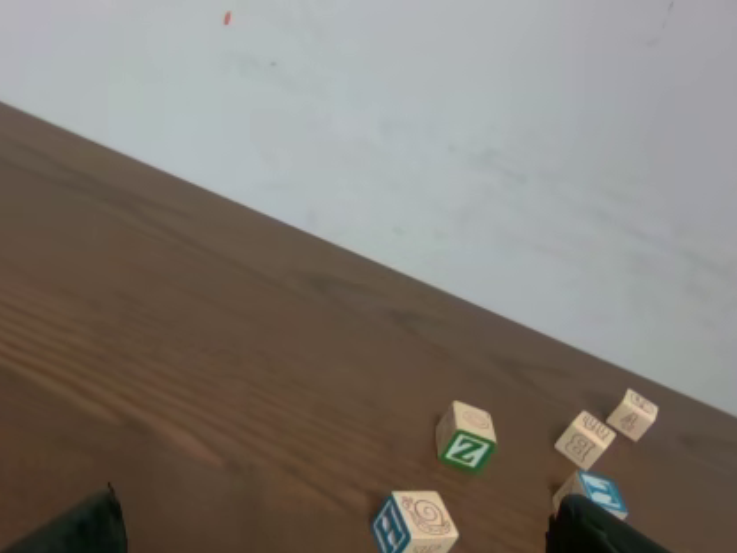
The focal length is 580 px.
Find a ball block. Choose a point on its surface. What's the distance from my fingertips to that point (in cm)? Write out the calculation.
Where the fingertips would meet: pixel (334, 523), depth ~ 9.5 cm
Ball block: pixel (585, 442), depth ~ 43.5 cm
Forward = object depth - fingertip depth = 43.5 - 9.5 = 34.0 cm
Right of the fingertips ~ 18.7 cm
Down from the fingertips ~ 5.9 cm
Total distance = sqrt(forward**2 + right**2 + down**2) = sqrt(34.0**2 + 18.7**2 + 5.9**2) = 39.2 cm
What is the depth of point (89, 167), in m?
0.55
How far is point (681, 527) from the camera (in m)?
0.43
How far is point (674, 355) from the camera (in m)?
0.61
